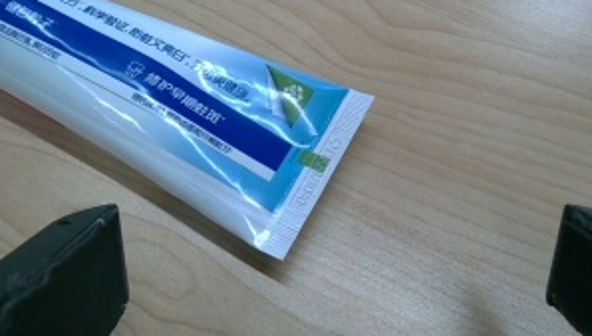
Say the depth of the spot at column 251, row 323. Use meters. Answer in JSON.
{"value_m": 0.112}
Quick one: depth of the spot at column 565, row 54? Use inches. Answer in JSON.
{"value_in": 6.2}
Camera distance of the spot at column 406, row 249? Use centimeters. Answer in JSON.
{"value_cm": 12.2}
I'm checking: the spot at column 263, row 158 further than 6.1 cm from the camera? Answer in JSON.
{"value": true}
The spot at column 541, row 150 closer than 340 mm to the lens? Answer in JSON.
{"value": true}
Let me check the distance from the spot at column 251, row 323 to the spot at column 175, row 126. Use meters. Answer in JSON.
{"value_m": 0.057}
